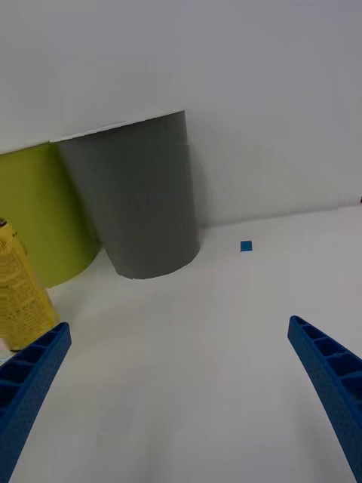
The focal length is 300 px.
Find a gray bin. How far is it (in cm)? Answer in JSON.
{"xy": [139, 197], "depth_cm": 40.1}
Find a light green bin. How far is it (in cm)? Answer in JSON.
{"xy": [41, 215], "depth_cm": 46.2}
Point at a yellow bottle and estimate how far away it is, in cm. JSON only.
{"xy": [21, 294], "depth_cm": 31.4}
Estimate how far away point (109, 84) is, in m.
0.51
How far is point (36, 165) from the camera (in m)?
0.44
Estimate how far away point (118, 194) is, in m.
0.40
